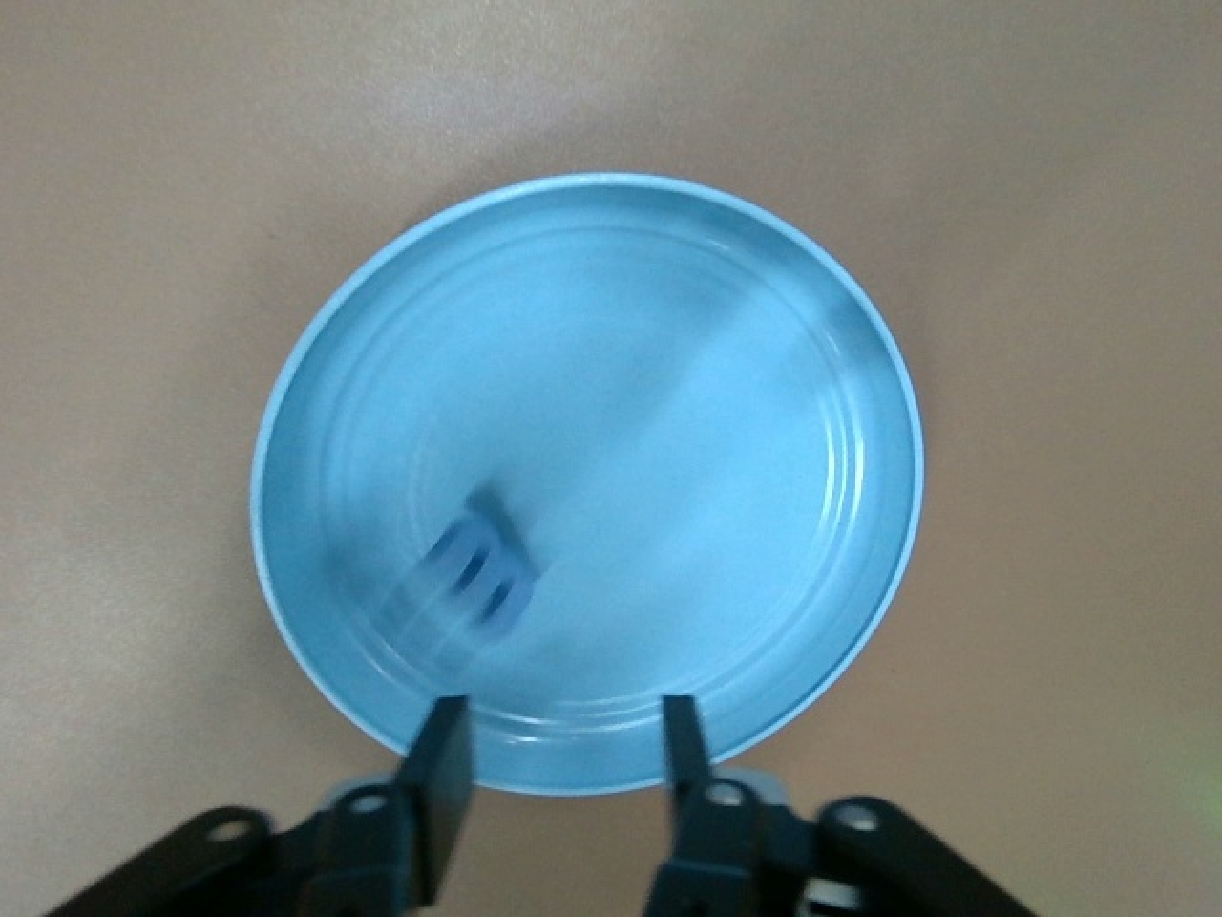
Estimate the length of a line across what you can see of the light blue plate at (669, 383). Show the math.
Actual size ≈ 19.3 cm
Edge pixels: (266, 596), (906, 371)
Apparent size = √((906 − 266)² + (596 − 371)²) = 678 px
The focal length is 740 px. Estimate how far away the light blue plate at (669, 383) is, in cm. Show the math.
Depth = focal length × actual size / apparent size = 740 × 19.3 / 678 = 21.1 cm
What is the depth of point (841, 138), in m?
0.212
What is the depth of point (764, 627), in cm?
25.8
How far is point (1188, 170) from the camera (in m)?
0.231
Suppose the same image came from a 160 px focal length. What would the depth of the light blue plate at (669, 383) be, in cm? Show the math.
Depth = focal length × actual size / apparent size = 160 × 19.3 / 678 = 4.6 cm
